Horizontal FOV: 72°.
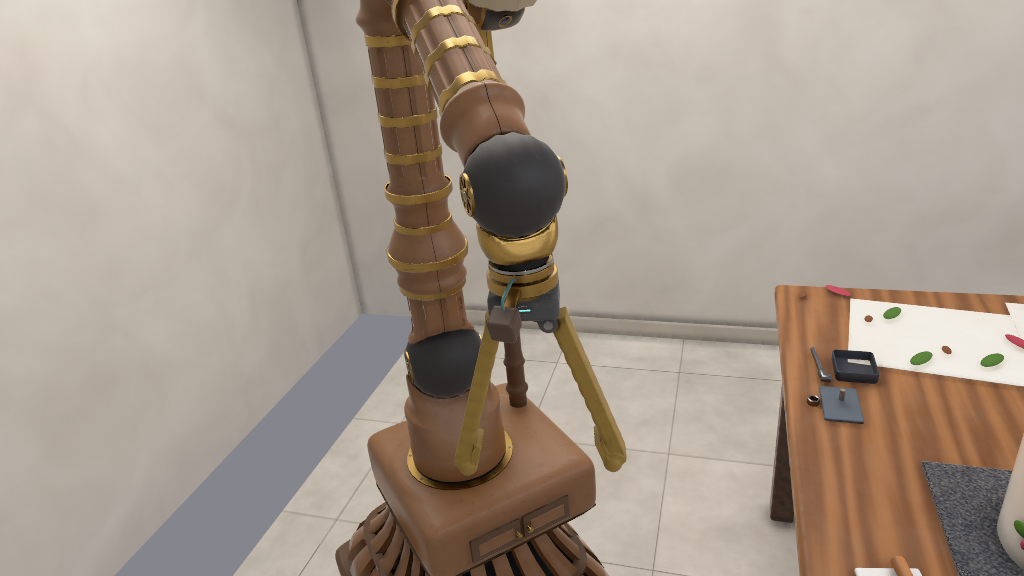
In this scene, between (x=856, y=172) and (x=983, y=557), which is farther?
(x=856, y=172)

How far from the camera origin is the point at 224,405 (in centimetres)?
256.7

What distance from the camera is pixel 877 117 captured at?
247.3 cm

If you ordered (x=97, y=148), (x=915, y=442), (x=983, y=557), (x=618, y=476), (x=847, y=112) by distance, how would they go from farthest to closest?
(x=847, y=112) > (x=618, y=476) > (x=97, y=148) > (x=915, y=442) > (x=983, y=557)

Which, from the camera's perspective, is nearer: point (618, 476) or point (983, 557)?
point (983, 557)

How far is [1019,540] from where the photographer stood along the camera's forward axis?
1.001m

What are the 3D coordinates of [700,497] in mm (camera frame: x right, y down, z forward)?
(590, 656, 2201)

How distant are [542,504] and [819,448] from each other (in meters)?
0.516

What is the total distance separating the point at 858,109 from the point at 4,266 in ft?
8.704

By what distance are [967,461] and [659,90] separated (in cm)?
177.6

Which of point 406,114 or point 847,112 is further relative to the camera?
point 847,112

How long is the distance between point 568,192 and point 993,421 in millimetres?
1864

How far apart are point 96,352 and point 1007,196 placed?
9.895ft

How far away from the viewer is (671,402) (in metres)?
2.648

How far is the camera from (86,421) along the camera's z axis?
78.99 inches

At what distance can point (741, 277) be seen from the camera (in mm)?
2881

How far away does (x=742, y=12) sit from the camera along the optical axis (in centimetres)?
244.1

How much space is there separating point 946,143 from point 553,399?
1669 mm

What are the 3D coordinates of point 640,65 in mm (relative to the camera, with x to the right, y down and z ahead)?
(477, -827, 2614)

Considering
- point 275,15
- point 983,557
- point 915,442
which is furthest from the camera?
point 275,15

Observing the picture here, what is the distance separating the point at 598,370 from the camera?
9.456 ft

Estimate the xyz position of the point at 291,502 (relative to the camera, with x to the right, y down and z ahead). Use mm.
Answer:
(-735, 715, 2344)

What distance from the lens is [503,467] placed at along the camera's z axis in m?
1.342
